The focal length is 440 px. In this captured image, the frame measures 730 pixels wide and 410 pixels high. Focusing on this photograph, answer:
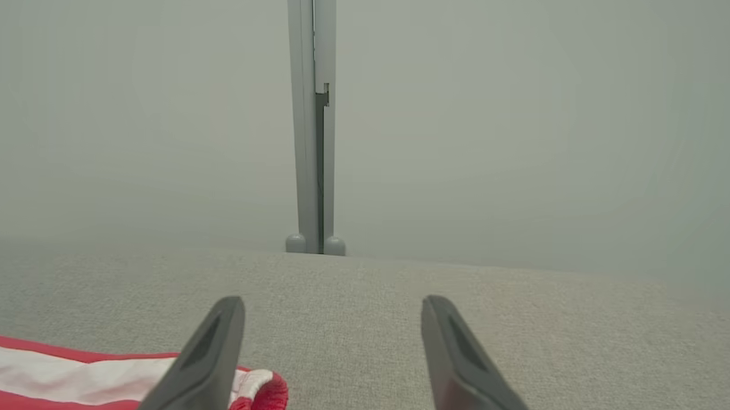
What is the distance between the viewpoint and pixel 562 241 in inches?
30.38

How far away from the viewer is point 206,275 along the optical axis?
0.413 metres

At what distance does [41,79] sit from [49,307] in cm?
57.1

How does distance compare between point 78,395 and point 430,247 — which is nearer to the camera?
point 78,395

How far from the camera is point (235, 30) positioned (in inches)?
27.30

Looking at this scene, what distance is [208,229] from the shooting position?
0.819 m

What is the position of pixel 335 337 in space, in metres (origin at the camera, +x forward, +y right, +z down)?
(0.327, -0.023, 0.101)

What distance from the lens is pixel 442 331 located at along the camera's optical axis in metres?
0.090

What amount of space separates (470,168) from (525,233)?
5.95 inches

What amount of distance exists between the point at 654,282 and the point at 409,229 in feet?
1.284

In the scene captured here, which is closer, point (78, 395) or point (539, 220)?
point (78, 395)

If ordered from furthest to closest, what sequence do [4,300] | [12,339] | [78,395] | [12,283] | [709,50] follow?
[709,50] > [12,283] > [4,300] > [12,339] > [78,395]

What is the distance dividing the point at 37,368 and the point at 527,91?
2.224 ft

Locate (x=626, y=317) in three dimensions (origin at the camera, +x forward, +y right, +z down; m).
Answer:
(0.390, 0.225, 0.098)

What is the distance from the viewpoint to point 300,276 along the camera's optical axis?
1.375 ft

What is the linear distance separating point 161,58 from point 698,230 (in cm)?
89.9

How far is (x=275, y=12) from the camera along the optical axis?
0.681 meters

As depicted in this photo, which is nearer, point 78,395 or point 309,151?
point 78,395

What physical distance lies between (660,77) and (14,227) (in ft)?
3.844

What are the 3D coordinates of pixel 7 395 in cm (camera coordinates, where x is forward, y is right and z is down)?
(23.3, -21.8, 11.4)

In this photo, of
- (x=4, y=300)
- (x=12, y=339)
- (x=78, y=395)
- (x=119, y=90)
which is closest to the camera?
(x=78, y=395)

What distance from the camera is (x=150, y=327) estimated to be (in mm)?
324

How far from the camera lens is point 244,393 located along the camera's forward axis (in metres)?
0.205
